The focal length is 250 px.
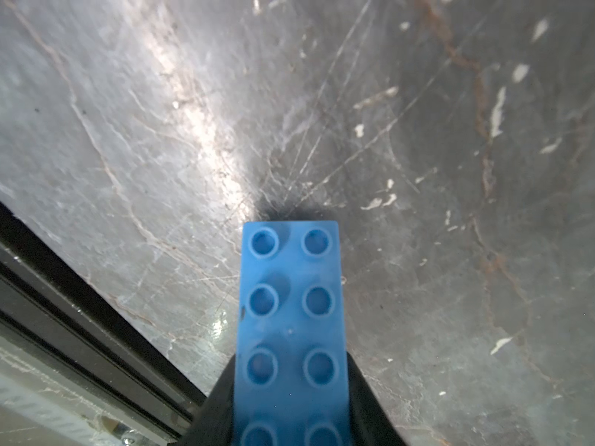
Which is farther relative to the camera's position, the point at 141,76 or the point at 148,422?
the point at 148,422

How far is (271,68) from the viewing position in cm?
7.0

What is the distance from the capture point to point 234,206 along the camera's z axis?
0.093 meters

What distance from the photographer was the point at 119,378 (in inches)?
6.12

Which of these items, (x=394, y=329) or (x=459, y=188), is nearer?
(x=459, y=188)

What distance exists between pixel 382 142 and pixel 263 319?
0.063 m

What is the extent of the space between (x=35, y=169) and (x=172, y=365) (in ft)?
0.431

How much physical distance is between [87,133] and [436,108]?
0.109 meters

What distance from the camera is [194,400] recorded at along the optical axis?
0.584 feet

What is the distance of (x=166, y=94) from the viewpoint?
72 millimetres

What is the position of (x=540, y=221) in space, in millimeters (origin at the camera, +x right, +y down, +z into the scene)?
(93, -1, 98)

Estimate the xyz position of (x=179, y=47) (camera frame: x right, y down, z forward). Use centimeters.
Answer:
(-3.2, -4.4, 6.6)

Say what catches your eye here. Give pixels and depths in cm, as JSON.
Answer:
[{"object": "long blue brick", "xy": [291, 301], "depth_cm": 7.5}, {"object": "black rail", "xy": [37, 294], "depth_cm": 11.7}]

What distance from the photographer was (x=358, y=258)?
0.351 feet

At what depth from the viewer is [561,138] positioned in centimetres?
8.1

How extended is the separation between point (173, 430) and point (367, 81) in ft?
0.881

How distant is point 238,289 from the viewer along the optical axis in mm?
116

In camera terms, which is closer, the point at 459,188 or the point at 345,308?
the point at 459,188
